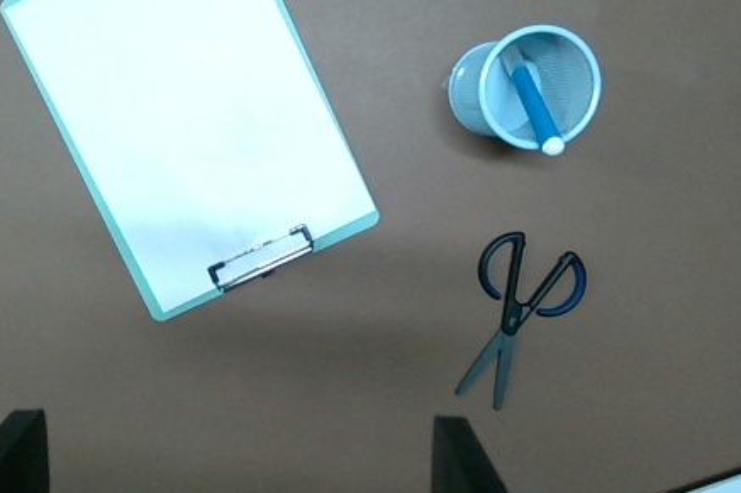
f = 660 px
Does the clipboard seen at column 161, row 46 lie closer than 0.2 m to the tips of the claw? Nope.
